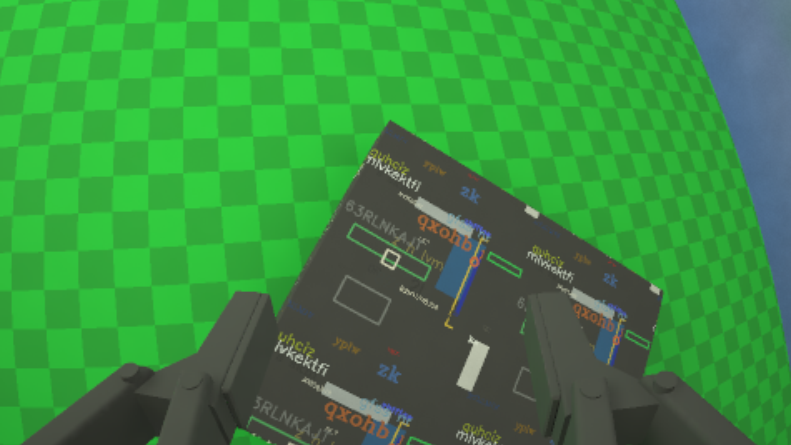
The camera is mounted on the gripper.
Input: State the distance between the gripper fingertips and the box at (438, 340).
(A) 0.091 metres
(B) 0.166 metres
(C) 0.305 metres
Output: (A) 0.091 metres
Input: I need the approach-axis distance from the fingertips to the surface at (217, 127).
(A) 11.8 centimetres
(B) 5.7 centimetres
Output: (A) 11.8 centimetres
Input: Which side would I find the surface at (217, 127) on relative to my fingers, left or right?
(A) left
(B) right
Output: (A) left
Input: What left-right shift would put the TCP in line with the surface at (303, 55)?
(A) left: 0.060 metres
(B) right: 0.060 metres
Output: (A) left: 0.060 metres
